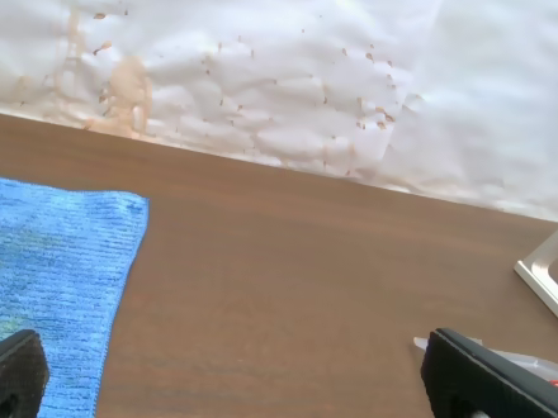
Compute the depth of pixel column 88, row 132 in camera coordinates.
Answer: 56.2 cm.
How far away does pixel column 43, row 95 sit from the point where this was shot?
Answer: 54.2 cm.
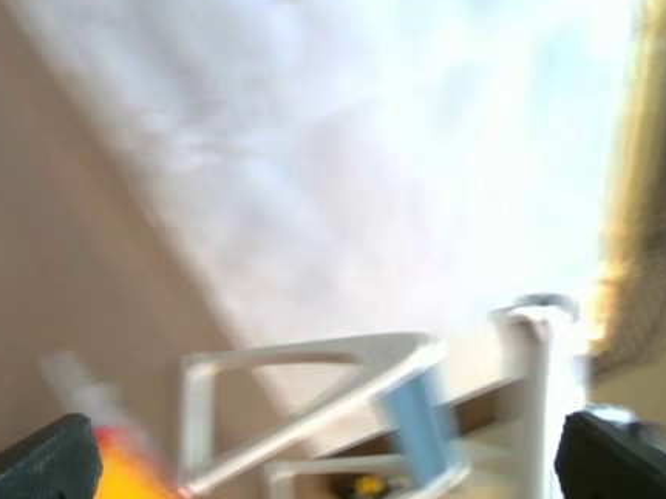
Compute the depth of pixel column 198, row 264 in camera coordinates.
Answer: 74.1 cm.
How far away does pixel column 325, row 162 sit from the point where this was shot?
Answer: 68.5 cm.
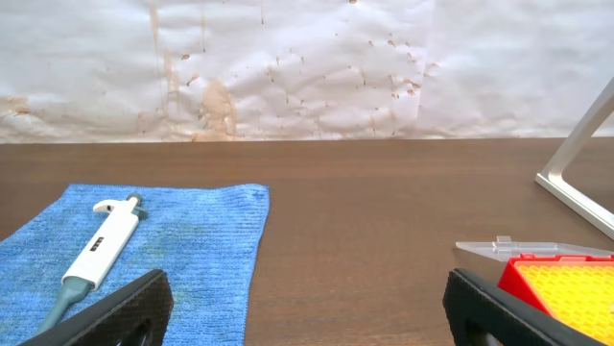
Compute the depth of pixel column 169, row 133 in camera coordinates.
Answer: 60.8 cm.
How far away does pixel column 552, row 201 sit from the point where this was shot?
Answer: 44.9 cm.
